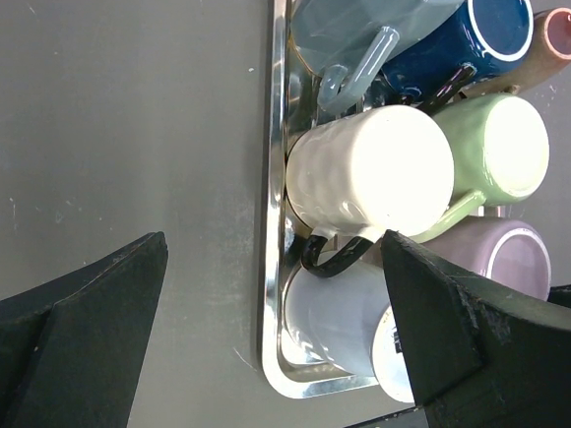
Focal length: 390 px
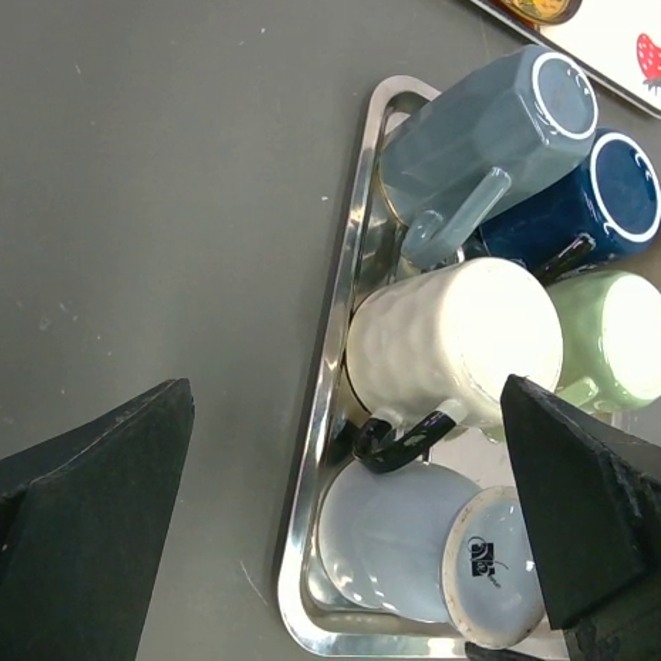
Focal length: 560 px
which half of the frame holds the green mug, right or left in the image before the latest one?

right

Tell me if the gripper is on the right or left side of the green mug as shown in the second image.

left

